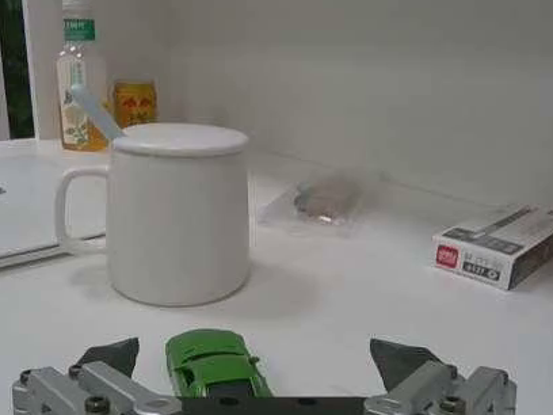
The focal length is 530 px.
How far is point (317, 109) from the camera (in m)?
0.677
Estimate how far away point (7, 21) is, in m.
2.324
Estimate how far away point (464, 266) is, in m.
0.362
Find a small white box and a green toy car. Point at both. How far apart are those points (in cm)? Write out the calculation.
Small white box: at (496, 248), depth ≈ 35.4 cm
Green toy car: at (210, 361), depth ≈ 21.8 cm
Difference across the image ≈ 19.1 cm
Depth difference = 35.4 - 21.8 = 13.6 cm
Total distance = √(difference across the image² + depth difference²) = √(19.1² + 13.6²) = 23.4 cm
